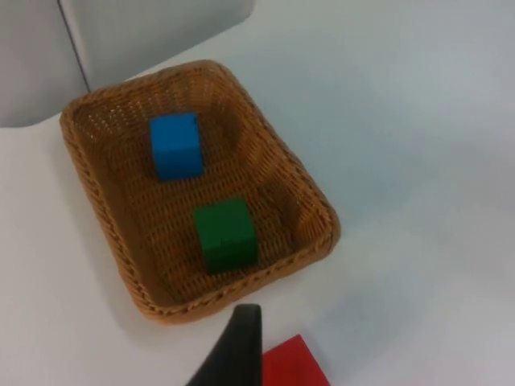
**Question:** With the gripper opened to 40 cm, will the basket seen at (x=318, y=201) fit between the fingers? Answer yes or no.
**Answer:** yes

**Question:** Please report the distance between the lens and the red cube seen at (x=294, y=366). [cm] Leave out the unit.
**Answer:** 39.5

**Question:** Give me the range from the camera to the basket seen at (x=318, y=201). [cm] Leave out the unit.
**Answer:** 46.5

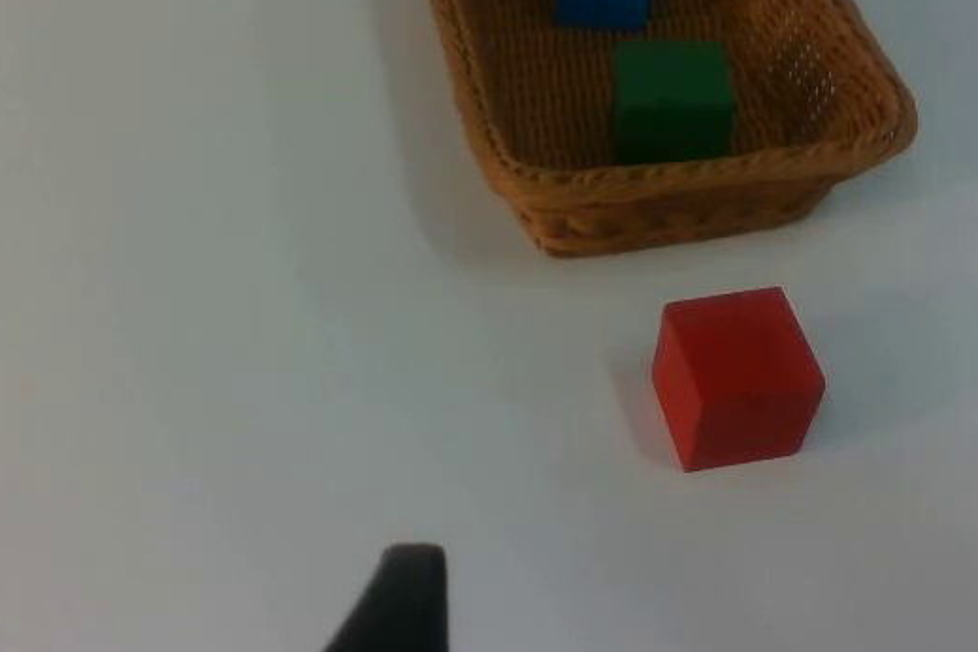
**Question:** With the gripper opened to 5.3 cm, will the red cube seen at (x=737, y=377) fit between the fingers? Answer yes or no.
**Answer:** no

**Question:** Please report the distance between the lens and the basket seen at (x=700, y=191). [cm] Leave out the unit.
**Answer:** 48.3

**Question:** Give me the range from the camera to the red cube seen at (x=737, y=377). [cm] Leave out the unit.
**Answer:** 43.2

